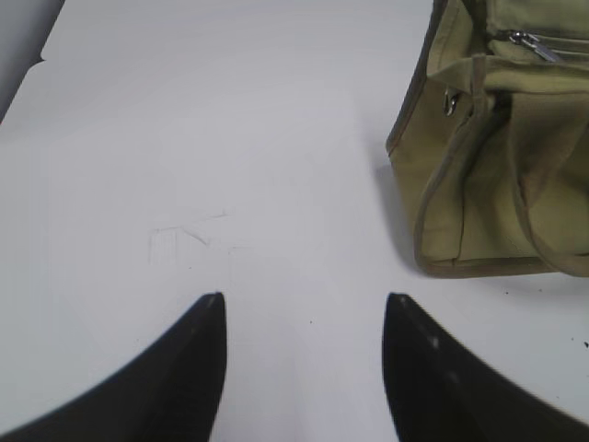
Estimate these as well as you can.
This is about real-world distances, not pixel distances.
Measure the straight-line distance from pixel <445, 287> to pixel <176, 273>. 9.1 inches
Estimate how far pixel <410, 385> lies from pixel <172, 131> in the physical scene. 18.5 inches
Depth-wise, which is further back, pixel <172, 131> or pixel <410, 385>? pixel <172, 131>
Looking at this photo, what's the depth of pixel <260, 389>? 13.1 inches
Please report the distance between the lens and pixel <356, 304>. 14.6 inches
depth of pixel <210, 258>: 16.0 inches
